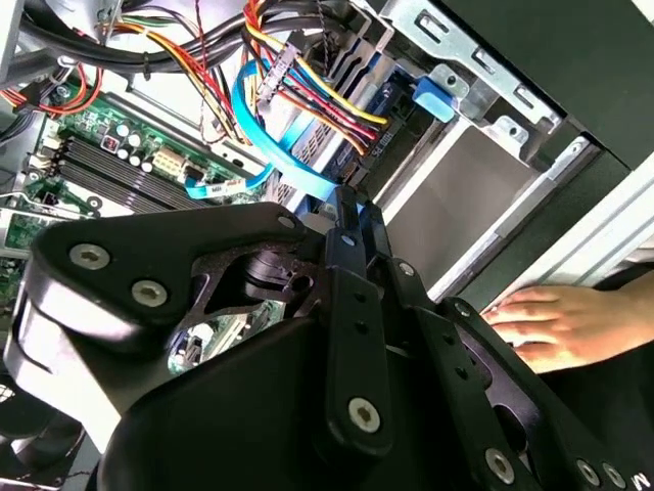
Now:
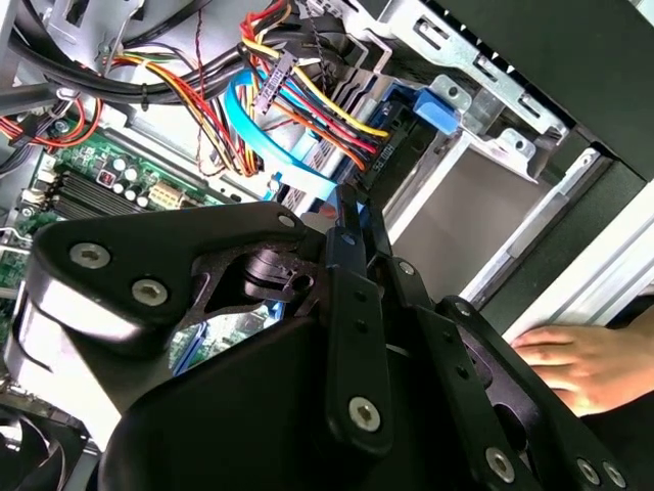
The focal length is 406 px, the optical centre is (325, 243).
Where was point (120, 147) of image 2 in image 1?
[122, 113]
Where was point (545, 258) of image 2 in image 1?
[530, 238]
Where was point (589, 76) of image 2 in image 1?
[583, 70]
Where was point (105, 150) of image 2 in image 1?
[108, 116]
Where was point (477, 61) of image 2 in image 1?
[475, 55]
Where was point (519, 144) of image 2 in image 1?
[513, 131]
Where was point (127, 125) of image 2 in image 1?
[128, 89]
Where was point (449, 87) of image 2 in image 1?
[447, 76]
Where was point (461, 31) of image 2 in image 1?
[460, 25]
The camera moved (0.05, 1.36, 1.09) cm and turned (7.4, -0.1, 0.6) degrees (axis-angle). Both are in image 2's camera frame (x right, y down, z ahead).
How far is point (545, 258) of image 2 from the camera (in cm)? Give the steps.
In image 1: (530, 238)
Lens distortion: small
Without the rotation = (530, 238) rotated by (-7.4, 0.1, -0.6) degrees = (532, 288)
Parallax in y = 288 - 258 = 30 px
Pixels from centre = 288 - 243 = 45 px
Depth = (focal length * move down - pixels from centre * move ahead) / parallax = (406 * 1.36 - 45 * 1.09) / 30 = (552.16 - 49.05) / 30 = 503.11 / 30 = 16.8 cm
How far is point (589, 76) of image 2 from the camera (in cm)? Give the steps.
In image 1: (583, 70)
Lens distortion: small
Without the rotation = (583, 70) rotated by (-7.4, 0.1, -0.6) degrees = (571, 126)
Parallax in y = 126 - 76 = 50 px
Pixels from centre = 126 - 243 = -117 px
Depth = (focal length * move down - pixels from centre * move ahead) / parallax = (406 * 1.36 - (-117) * 1.09) / 50 = (552.16 - (-127.53)) / 50 = 679.69 / 50 = 13.6 cm
